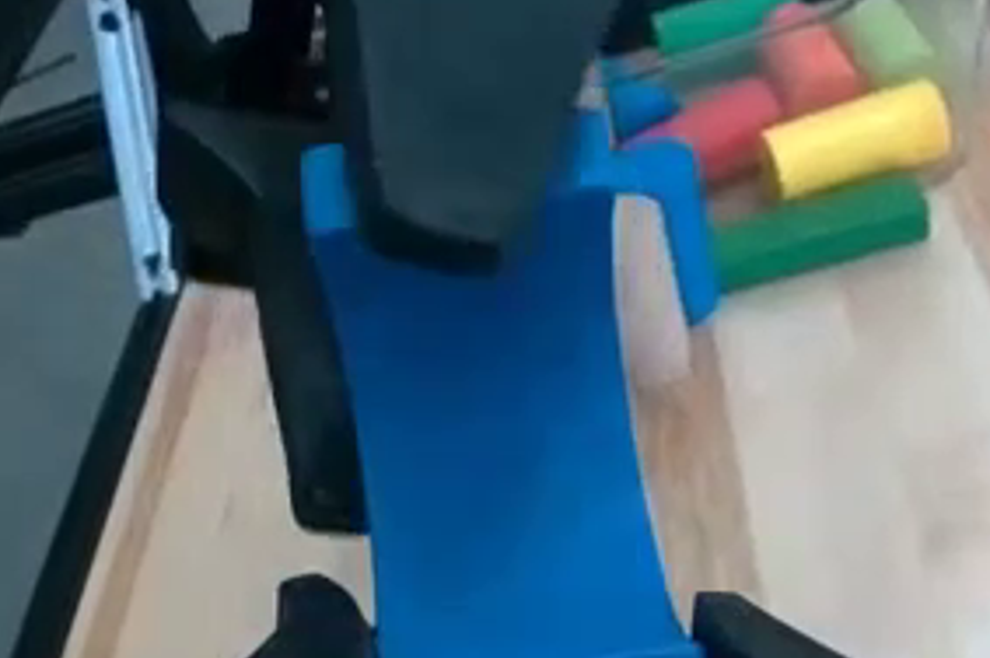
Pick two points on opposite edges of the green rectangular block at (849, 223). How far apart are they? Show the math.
True span ≈ 7.1 cm
Edge pixels: (718, 259), (924, 203)
Span in the image = √((924 − 718)² + (259 − 203)²) = 213 px
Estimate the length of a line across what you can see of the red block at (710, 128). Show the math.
True span ≈ 3.3 cm
Edge pixels: (696, 100), (734, 175)
Span in the image = √((734 − 696)² + (175 − 100)²) = 84 px
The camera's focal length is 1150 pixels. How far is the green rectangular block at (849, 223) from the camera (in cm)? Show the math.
Depth = focal length × true span ÷ span in the image = 1150 × 7.1 ÷ 213 = 38.3 cm
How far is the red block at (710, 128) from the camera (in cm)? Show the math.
Depth = focal length × true span ÷ span in the image = 1150 × 3.3 ÷ 84 = 45.2 cm
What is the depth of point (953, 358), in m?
0.352
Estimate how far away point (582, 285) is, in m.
0.105
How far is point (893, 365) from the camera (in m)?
0.357
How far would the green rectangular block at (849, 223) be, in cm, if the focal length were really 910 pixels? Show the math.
Depth = focal length × true span ÷ span in the image = 910 × 7.1 ÷ 213 = 30.3 cm
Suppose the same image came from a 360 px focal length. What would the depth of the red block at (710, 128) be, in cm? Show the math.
Depth = focal length × true span ÷ span in the image = 360 × 3.3 ÷ 84 = 14.1 cm
